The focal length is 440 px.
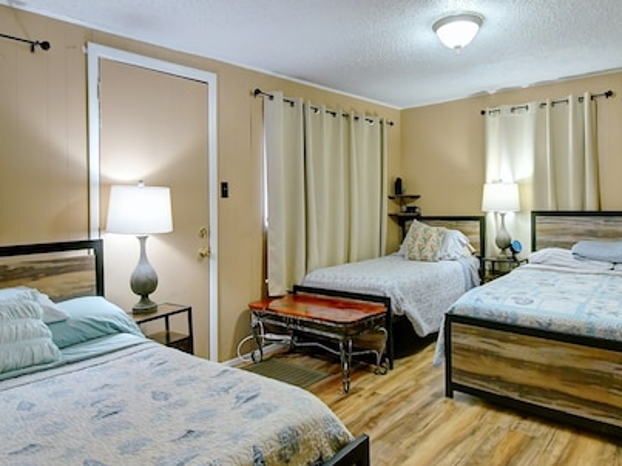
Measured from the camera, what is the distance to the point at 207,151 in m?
3.50

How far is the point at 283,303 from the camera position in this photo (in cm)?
366

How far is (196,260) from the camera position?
11.4ft

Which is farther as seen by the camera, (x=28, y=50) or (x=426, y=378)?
(x=426, y=378)

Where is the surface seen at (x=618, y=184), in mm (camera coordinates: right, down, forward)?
(2849, -454, 3800)

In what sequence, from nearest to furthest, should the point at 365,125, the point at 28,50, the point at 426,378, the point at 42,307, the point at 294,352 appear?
1. the point at 42,307
2. the point at 28,50
3. the point at 426,378
4. the point at 294,352
5. the point at 365,125

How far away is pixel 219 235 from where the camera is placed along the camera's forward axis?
142 inches

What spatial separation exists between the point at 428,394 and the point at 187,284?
1.90 m

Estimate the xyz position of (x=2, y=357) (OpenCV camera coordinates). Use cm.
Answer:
(-118, 47, 184)

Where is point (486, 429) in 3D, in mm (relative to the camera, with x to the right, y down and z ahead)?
(1009, 1111, 2495)

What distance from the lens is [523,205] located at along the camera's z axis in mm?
4398

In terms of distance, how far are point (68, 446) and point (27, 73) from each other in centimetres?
222

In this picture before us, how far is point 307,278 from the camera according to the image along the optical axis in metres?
4.01

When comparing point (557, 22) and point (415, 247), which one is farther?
point (415, 247)

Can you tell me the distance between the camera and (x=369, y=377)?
10.9ft

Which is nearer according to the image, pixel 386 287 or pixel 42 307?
pixel 42 307

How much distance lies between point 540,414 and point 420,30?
252 cm

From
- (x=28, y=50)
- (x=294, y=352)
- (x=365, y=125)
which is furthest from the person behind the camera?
(x=365, y=125)

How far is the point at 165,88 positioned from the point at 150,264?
4.17 feet

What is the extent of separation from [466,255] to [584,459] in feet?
8.27

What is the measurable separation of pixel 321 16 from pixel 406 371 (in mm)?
2616

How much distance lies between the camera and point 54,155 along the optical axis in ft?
9.02

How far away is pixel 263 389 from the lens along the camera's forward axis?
1602 mm
